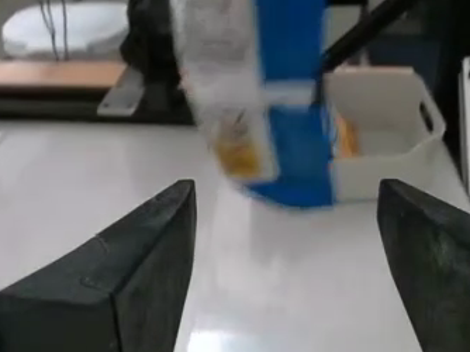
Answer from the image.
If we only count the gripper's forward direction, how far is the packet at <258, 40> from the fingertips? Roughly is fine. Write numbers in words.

two centimetres

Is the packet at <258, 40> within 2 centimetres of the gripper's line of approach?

no

